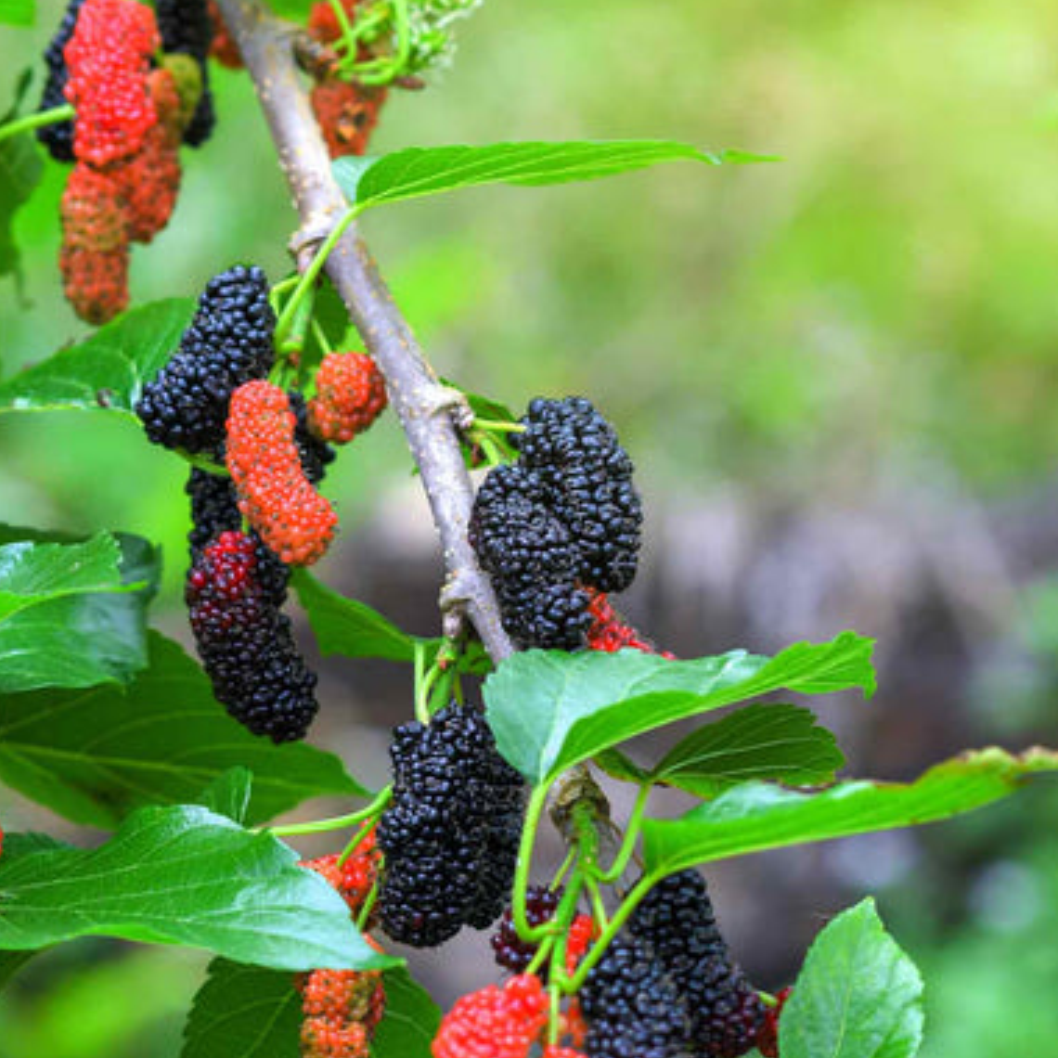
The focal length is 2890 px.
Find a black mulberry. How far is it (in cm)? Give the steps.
Position in the image: (249, 641)
Opposite edges: (210, 544), (288, 739)
Size in the image = sqrt((288 - 210)^2 + (739 - 544)^2) = 210 px
True size ≈ 2.8 cm
Depth = focal length * true size / size in the image = 2890 * 2.8 / 210 = 38.5 cm
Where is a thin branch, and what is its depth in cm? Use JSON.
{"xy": [471, 599], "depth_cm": 35.8}
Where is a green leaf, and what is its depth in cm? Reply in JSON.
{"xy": [146, 895], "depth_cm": 34.8}
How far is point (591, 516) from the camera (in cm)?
35.8
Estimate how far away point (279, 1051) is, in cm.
39.1
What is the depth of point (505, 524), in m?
0.350
